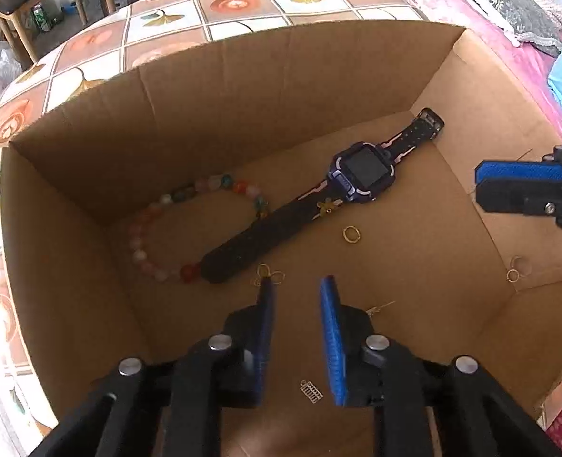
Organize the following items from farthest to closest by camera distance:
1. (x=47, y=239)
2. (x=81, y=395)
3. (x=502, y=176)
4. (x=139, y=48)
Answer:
(x=139, y=48)
(x=502, y=176)
(x=47, y=239)
(x=81, y=395)

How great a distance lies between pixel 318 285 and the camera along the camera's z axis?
19.0 cm

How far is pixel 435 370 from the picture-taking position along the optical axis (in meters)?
0.07

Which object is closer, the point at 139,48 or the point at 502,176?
the point at 502,176

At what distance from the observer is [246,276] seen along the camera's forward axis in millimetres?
186

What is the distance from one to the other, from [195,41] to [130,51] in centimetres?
7.5

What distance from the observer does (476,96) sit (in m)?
0.18

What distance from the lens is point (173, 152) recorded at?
6.42 inches

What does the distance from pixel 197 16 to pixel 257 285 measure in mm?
315

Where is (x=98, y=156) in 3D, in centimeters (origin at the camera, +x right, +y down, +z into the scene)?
(-9.7, -3.7, 13.0)

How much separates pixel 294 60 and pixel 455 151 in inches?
6.90

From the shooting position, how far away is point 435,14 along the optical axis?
0.33 m

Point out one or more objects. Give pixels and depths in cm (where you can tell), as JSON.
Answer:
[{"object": "open cardboard box", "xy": [245, 97], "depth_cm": 15.1}, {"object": "tiny silver charm", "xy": [309, 392], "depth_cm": 16.6}, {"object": "pastel bead bracelet", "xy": [149, 230]}]

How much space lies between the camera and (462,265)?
20.7cm

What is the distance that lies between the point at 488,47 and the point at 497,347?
0.22 m

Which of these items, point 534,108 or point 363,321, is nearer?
point 363,321

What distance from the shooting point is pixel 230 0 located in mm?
289

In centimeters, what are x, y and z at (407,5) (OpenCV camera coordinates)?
(18.1, -32.3, 30.5)
